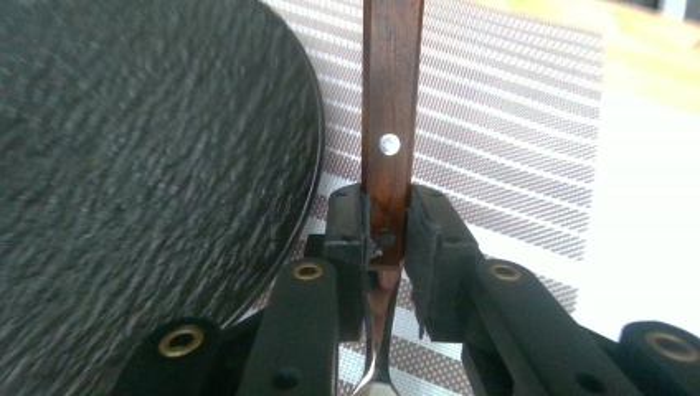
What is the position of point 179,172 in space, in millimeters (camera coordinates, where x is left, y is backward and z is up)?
(74, -156, 11)

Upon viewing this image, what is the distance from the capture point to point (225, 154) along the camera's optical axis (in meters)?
0.158

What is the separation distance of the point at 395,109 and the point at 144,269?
11.8 centimetres

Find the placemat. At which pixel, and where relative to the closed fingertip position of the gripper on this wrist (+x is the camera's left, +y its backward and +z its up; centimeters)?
(512, 141), offset (-7.2, -6.4, 3.4)

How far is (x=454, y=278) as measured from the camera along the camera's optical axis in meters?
0.075

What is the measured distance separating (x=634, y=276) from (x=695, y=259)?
3.0cm

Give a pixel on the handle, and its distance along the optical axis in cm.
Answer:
[392, 124], 8.2 cm

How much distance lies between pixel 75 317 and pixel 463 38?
0.227 metres

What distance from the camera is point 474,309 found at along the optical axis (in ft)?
0.236

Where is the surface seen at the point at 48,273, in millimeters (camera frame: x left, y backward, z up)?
(119, -141, -30)

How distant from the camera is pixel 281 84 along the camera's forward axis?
16.2 centimetres

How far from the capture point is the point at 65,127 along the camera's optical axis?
164 millimetres

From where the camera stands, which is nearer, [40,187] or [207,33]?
[40,187]

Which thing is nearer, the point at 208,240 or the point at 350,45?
the point at 208,240

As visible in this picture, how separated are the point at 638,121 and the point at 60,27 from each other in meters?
0.295

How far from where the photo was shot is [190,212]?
0.149 meters

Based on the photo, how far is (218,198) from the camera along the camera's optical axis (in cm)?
15.0

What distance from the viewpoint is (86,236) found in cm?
14.7

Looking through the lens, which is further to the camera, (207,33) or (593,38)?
(593,38)
